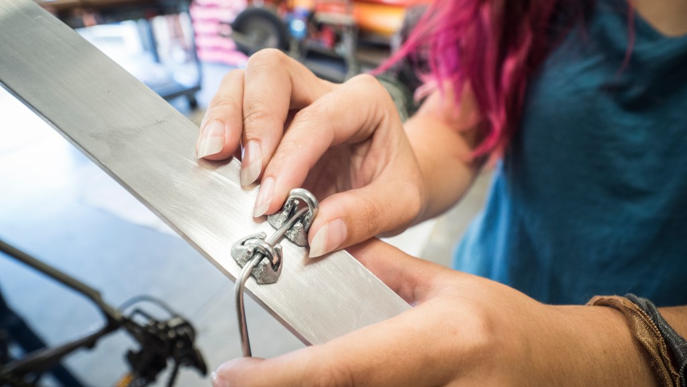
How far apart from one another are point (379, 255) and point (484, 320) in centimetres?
12

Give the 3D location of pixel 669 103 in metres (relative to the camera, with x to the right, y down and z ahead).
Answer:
(0.44, -0.12, 0.49)

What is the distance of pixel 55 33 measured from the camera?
1.05 ft

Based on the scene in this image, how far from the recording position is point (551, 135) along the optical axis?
0.54 metres

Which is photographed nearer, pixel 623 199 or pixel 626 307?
pixel 626 307

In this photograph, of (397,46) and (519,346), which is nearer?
(519,346)

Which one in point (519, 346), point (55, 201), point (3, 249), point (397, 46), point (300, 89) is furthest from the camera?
point (55, 201)

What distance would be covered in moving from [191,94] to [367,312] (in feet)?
8.57

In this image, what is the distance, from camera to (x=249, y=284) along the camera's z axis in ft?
0.91

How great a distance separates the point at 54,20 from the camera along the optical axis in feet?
1.07

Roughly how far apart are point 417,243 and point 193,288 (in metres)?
0.88

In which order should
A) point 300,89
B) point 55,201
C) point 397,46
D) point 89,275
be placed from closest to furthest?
1. point 300,89
2. point 397,46
3. point 89,275
4. point 55,201

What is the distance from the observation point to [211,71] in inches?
128

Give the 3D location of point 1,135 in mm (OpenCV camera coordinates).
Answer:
(-1763, -300, 1885)

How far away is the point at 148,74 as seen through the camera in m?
2.48

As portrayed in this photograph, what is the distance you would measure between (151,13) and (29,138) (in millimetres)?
924

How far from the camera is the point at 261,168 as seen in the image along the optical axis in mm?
310

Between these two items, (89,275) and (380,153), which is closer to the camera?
(380,153)

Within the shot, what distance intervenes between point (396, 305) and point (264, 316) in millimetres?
1002

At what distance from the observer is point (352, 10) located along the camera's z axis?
109 inches

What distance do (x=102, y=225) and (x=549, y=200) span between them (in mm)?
1555

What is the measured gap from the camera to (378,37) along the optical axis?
9.42 ft

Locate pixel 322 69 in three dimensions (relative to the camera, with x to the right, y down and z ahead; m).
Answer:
(-0.13, -0.76, 2.23)
